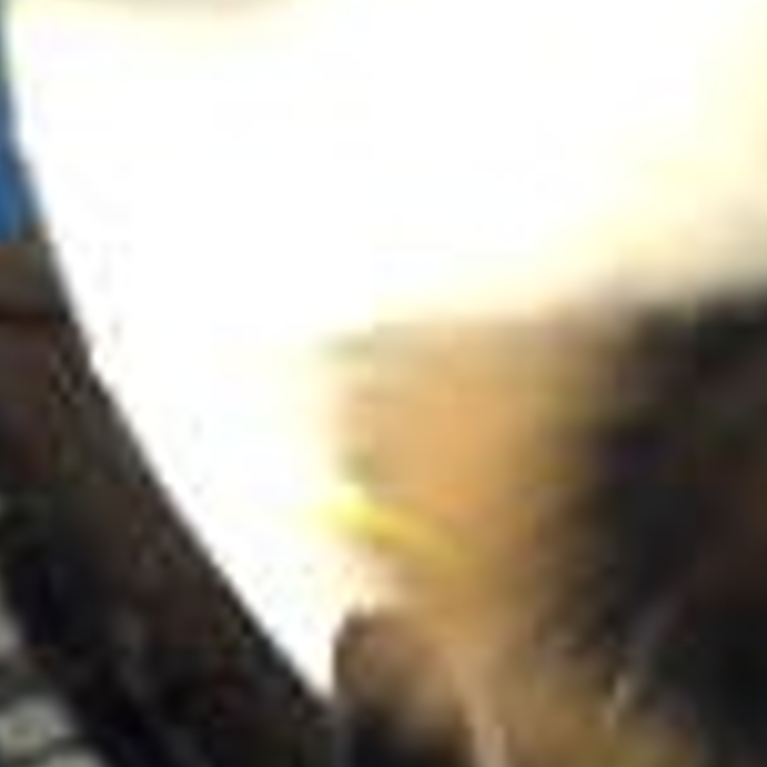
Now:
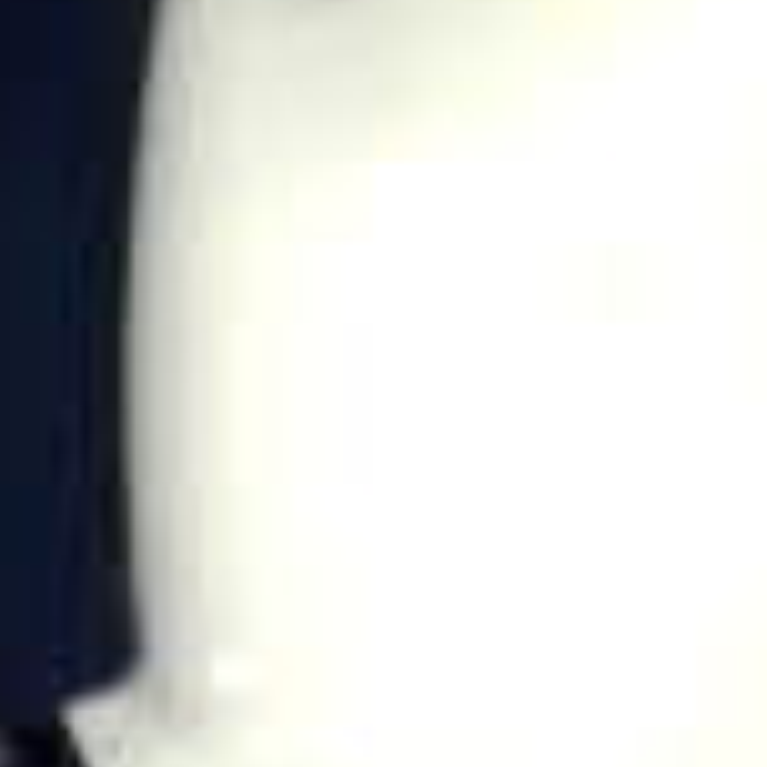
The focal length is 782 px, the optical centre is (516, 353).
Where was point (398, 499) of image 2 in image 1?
out of view
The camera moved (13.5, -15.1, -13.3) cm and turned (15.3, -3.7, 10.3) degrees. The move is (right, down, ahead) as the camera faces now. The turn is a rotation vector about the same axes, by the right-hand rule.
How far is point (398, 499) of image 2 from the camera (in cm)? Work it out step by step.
In image 1: out of view, so can't triangulate
Estimated depth ≈ 17.0 cm
